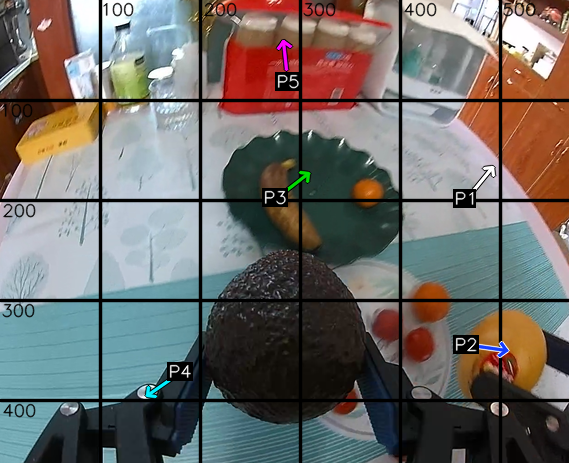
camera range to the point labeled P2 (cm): 9.5
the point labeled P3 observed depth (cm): 40.2
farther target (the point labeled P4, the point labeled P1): point labeled P1
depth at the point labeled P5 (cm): 39.5
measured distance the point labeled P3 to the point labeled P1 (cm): 52.9
